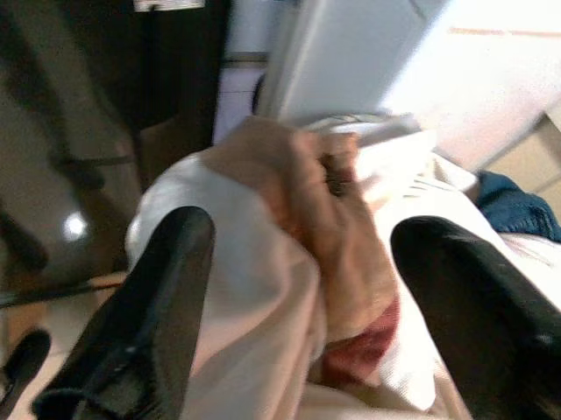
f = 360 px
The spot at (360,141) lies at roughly 23.1cm from the camera.
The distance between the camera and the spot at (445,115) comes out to 30.1cm.
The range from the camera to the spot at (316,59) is 33.9cm.
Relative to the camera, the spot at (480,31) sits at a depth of 22.2cm.
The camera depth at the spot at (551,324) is 6.0cm.
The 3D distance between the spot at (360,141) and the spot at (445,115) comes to 11.8cm.
